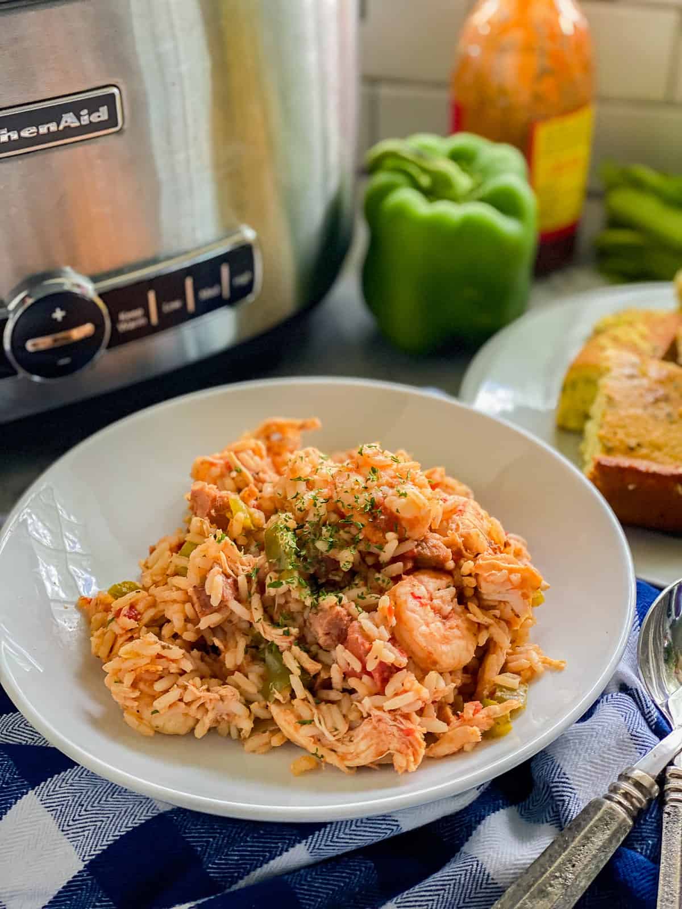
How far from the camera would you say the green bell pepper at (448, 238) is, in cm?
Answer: 70.3 centimetres
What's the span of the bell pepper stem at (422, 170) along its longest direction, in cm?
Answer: 5.2 centimetres
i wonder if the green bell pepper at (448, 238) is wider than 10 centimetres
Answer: no
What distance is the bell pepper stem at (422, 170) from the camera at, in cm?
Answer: 73.7 centimetres
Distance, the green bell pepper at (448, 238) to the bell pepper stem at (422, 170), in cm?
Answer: 5.1 centimetres
